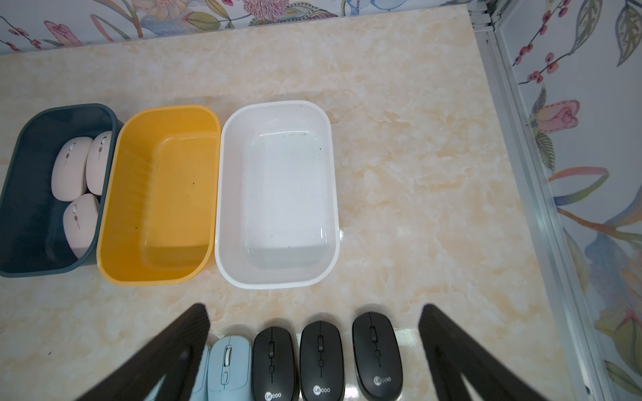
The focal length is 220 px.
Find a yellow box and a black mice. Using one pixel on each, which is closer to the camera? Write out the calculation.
Yellow box: at (159, 216), depth: about 37.3 cm
Black mice: at (322, 350), depth: about 29.0 cm
Depths: 29.0 < 37.3
Closer: black mice
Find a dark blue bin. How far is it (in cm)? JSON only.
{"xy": [59, 123], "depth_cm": 38.4}
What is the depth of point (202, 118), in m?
0.365
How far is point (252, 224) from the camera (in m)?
0.359
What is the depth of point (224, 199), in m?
0.318
